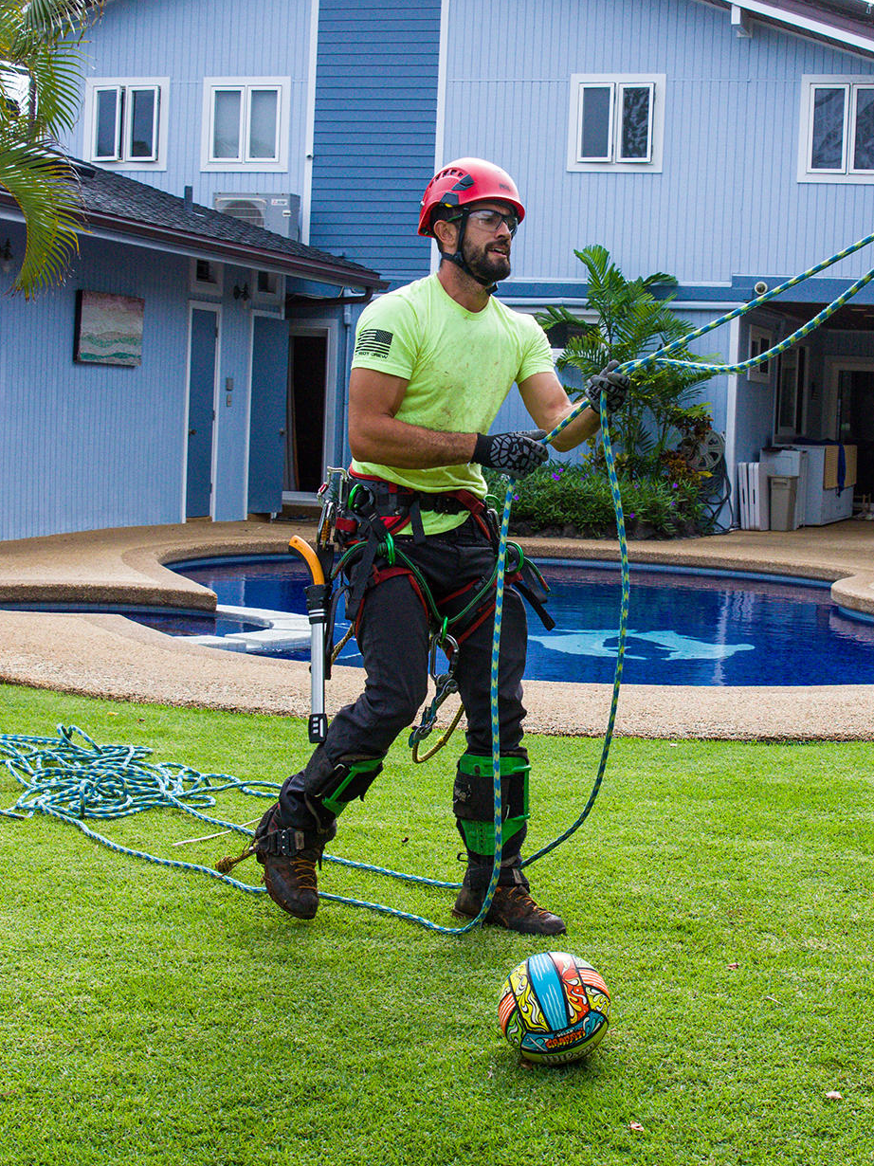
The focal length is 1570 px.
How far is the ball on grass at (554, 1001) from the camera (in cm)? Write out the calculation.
Endpoints: (556, 950), (556, 1066)
Real size ≈ 23.8 cm
Size in the image = 1066 - 950 = 116 px
Distance from the camera = focal length × real size / size in the image = 1570 × 23.8 / 116 = 322.1 cm
